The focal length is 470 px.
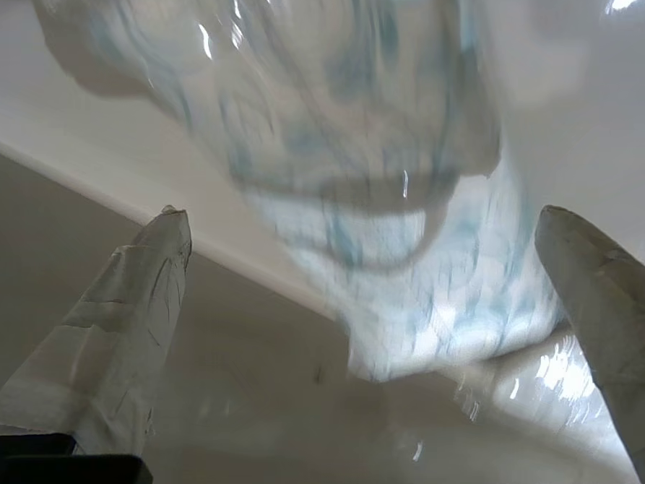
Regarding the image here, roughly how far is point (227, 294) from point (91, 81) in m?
0.123

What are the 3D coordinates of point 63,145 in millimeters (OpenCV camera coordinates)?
(-122, -45, 221)

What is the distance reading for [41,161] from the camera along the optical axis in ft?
0.738

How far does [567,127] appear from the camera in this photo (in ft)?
0.677

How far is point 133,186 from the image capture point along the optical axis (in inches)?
9.23

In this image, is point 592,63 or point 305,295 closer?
point 592,63

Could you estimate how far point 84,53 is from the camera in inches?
7.50

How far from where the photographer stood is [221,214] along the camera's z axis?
0.792ft

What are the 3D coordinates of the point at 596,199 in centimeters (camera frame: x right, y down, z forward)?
(13.7, -2.1, 23.6)

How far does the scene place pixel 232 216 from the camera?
24.1cm

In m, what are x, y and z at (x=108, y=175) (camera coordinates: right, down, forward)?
(-0.105, -0.033, 0.231)

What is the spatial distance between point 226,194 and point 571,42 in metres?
0.161

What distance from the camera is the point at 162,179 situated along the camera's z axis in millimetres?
231

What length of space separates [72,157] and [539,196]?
229mm

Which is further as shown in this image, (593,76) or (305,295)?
(305,295)

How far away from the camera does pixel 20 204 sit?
22.3 centimetres

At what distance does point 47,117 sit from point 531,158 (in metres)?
0.221

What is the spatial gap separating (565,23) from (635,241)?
14.3cm

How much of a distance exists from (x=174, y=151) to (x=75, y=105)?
0.045 metres

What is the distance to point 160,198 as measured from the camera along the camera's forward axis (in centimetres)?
23.8
